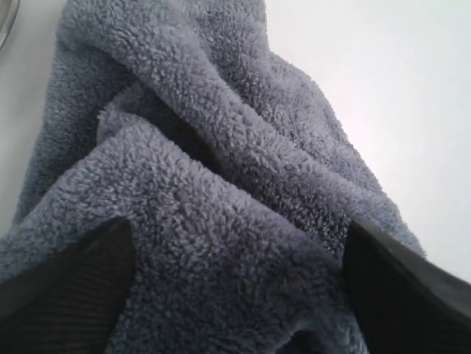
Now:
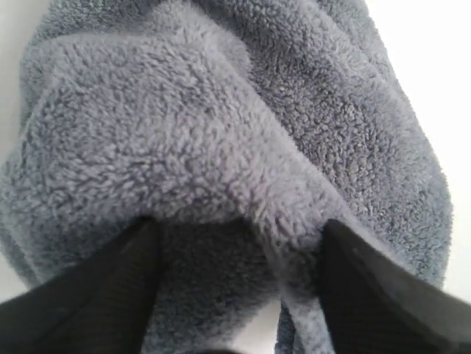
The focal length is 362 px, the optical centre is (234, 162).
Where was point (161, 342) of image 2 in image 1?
out of view
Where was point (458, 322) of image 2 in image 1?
on the gripper
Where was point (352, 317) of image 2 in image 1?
on the gripper
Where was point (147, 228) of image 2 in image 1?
on the gripper
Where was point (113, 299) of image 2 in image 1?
on the gripper
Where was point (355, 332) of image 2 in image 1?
on the gripper
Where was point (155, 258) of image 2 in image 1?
on the gripper
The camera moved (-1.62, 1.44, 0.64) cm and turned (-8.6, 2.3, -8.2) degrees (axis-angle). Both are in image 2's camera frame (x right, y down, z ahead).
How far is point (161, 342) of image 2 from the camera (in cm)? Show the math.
In image 1: out of view, so can't triangulate
Estimated depth ≈ 12.8 cm
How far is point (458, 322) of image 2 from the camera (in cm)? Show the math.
In image 1: it moves with the camera, so can't triangulate
Estimated depth ≈ 6.0 cm
